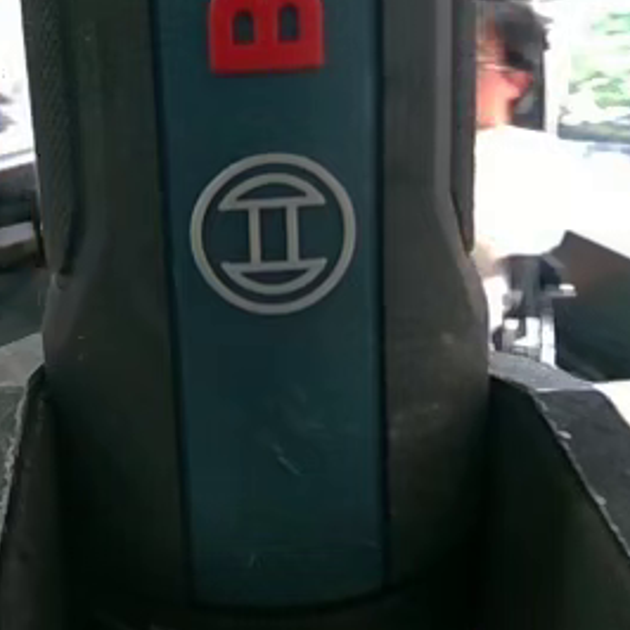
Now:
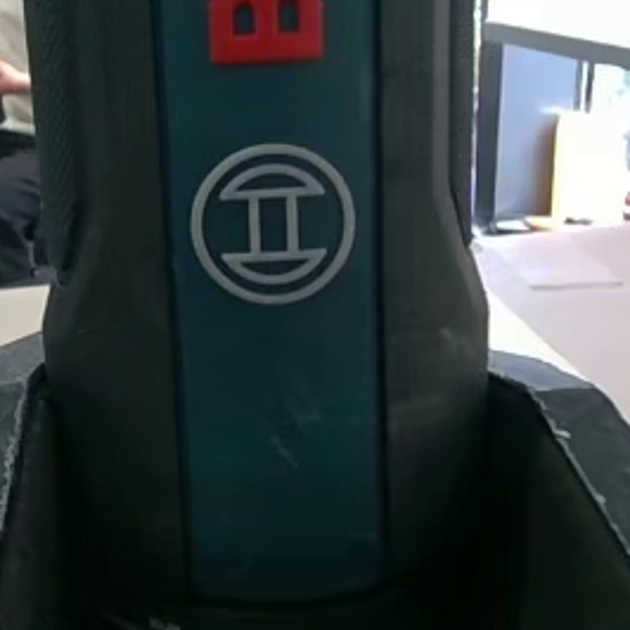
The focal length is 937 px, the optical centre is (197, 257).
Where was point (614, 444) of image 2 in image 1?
on the gripper
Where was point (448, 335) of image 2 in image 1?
on the gripper
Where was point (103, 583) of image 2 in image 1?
on the gripper
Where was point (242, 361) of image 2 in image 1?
moved
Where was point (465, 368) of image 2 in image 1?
on the gripper
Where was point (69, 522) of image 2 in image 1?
on the gripper
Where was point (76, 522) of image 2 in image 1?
on the gripper
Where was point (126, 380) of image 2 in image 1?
on the gripper
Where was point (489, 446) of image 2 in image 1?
on the gripper
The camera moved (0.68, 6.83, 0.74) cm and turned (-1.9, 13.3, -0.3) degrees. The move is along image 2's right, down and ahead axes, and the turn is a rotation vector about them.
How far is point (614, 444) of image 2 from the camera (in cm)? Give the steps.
Same point in image 1: it moves with the camera, so can't triangulate
Depth ≈ 6.8 cm
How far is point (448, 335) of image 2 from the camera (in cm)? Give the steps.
Same point in image 1: it moves with the camera, so can't triangulate
Depth ≈ 7.1 cm
